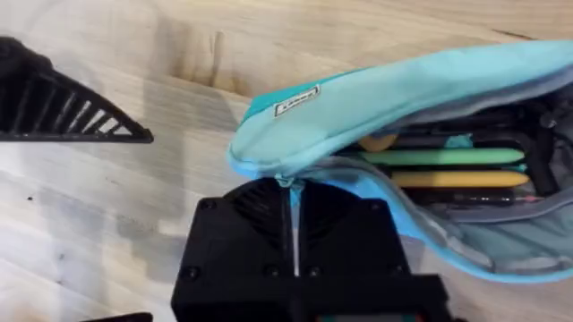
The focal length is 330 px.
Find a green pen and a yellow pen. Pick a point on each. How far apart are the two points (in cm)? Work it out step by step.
Green pen: at (438, 156), depth ≈ 21.6 cm
Yellow pen: at (457, 179), depth ≈ 21.2 cm
Offset across the image ≈ 1.8 cm
Depth offset = 21.6 - 21.2 = 0.4 cm
Distance = √(offset across the image² + depth offset²) = √(1.8² + 0.4²) = 1.8 cm
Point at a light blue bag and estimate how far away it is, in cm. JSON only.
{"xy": [421, 85], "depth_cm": 18.9}
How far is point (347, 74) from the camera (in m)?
0.22
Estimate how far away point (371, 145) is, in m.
0.22
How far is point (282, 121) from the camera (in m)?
0.21
